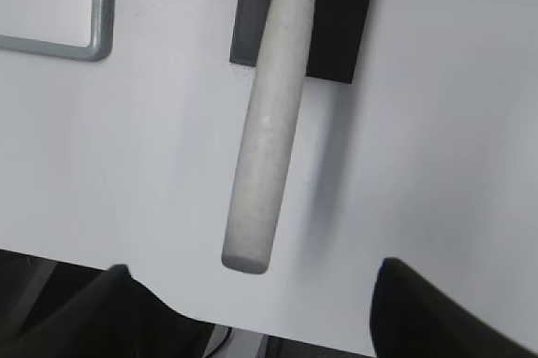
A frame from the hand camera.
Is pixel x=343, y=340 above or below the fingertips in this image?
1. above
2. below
2

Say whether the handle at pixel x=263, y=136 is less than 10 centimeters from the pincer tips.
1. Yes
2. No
1

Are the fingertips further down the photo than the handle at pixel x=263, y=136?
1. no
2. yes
2

